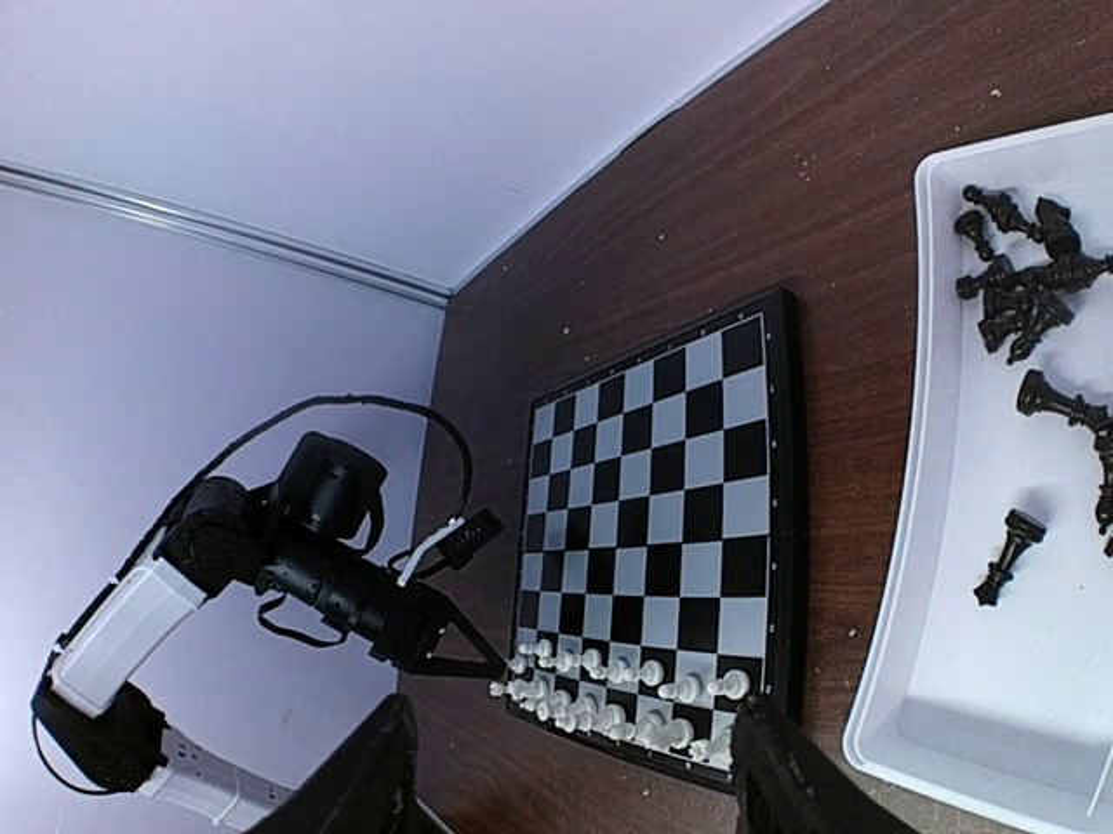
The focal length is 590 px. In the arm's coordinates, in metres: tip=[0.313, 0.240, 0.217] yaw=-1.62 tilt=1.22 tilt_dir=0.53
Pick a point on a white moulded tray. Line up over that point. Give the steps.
White moulded tray: pixel (983, 708)
Spot straight below the gripper: (979, 664)
Gap right in the picture ~ 0.000 m
Gap up in the picture ~ -0.019 m
Picture right, in the arm's axes = (cos(yaw), sin(yaw)) = (cos(-1.62), sin(-1.62)) = (-0.049, -0.999)
Picture up, in the arm's axes = (-sin(yaw), cos(yaw)) = (0.999, -0.049)
Move = gap right * picture right + gap up * picture up = 0.000 * (-0.049, -0.999) + (-0.019) * (0.999, -0.049) = (-0.019, 0.001) m
Target = tip + move = (0.313, 0.240) + (-0.019, 0.001) = (0.294, 0.241) m
Distance to move = sqrt((-0.019)**2 + 0.001**2) = 0.019 m
Lined up already (within 0.02 m)? 0.019 < 0.02, so yes
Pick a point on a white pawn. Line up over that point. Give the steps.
White pawn: pixel (733, 685)
Spot straight below the gripper: (979, 664)
Gap right in the picture ~ -0.124 m
Gap up in the picture ~ 0.011 m, ignoring height (the point only appears below the landing spot because of the viewpoint)
Picture right, in the arm's axes = (cos(yaw), sin(yaw)) = (cos(-1.62), sin(-1.62)) = (-0.049, -0.999)
Picture up, in the arm's axes = (-sin(yaw), cos(yaw)) = (0.999, -0.049)
Move = gap right * picture right + gap up * picture up = -0.124 * (-0.049, -0.999) + 0.011 * (0.999, -0.049) = (0.017, 0.123) m
Target = tip + move = (0.313, 0.240) + (0.017, 0.123) = (0.330, 0.363) m
Distance to move = sqrt(0.017**2 + 0.123**2) = 0.124 m
Lined up already (within 0.02 m)? 0.124 >= 0.02, so no
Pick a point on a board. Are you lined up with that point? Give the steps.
Board: pixel (663, 555)
Spot straight below the gripper: (979, 664)
Gap right in the picture ~ -0.174 m
Gap up in the picture ~ 0.095 m
Picture right, in the arm's axes = (cos(yaw), sin(yaw)) = (cos(-1.62), sin(-1.62)) = (-0.049, -0.999)
Picture up, in the arm's axes = (-sin(yaw), cos(yaw)) = (0.999, -0.049)
Move = gap right * picture right + gap up * picture up = -0.174 * (-0.049, -0.999) + 0.095 * (0.999, -0.049) = (0.103, 0.169) m
Target = tip + move = (0.313, 0.240) + (0.103, 0.169) = (0.416, 0.409) m
Distance to move = sqrt(0.103**2 + 0.169**2) = 0.198 m
Lined up (within 0.02 m)? 0.198 >= 0.02, so no
